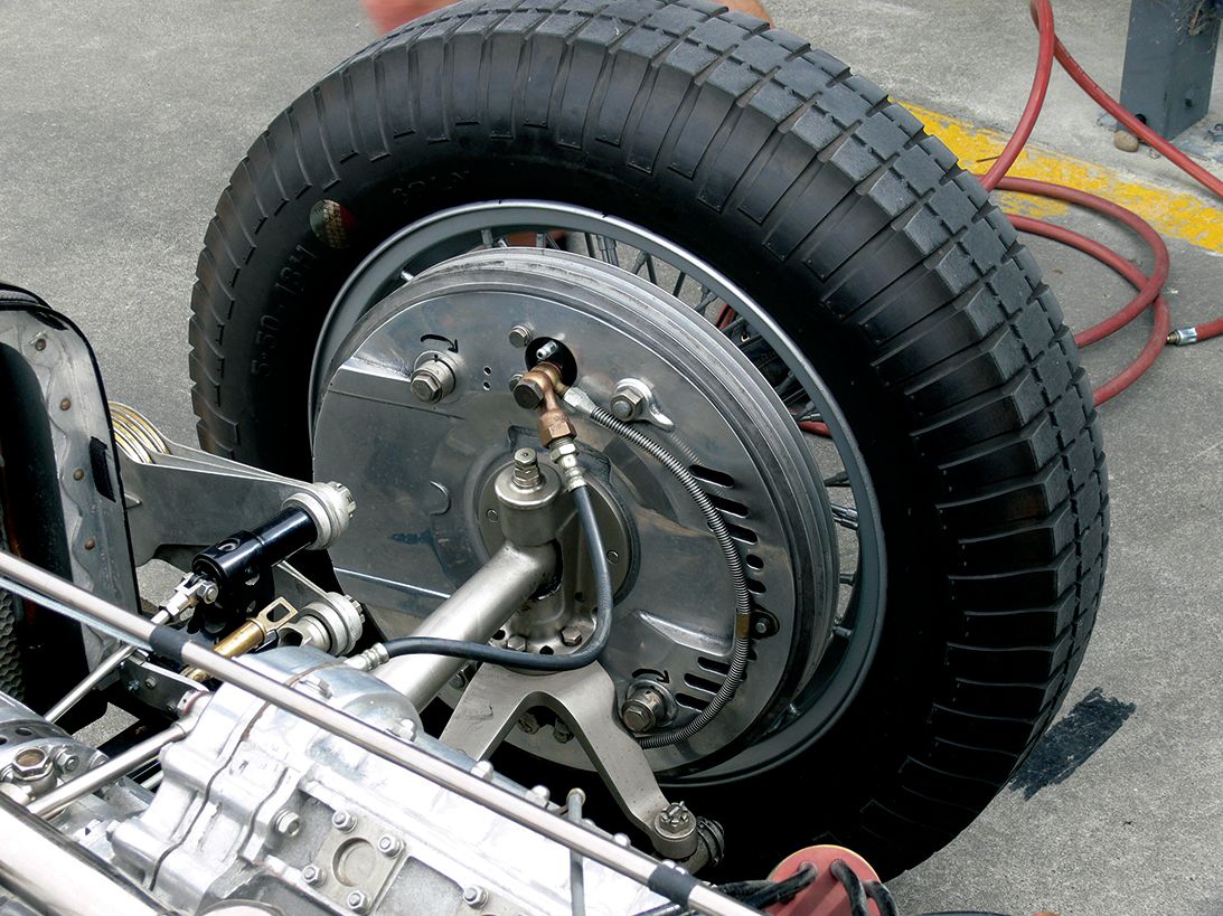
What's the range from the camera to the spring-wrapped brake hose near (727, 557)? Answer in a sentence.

The depth at the spring-wrapped brake hose near (727, 557) is 1.49 meters.

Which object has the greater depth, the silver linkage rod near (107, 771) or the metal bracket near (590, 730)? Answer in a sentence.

Between the silver linkage rod near (107, 771) and the metal bracket near (590, 730), the more distant from the lens is the metal bracket.

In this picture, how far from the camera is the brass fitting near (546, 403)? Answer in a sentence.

From the lens, the brass fitting near (546, 403) is about 1.47 meters away.

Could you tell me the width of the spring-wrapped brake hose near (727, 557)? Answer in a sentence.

The true width of the spring-wrapped brake hose near (727, 557) is 0.01 meters.

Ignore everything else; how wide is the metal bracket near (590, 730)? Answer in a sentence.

In reality, the metal bracket near (590, 730) is 0.11 meters wide.

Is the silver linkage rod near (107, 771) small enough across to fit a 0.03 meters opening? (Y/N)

Y.

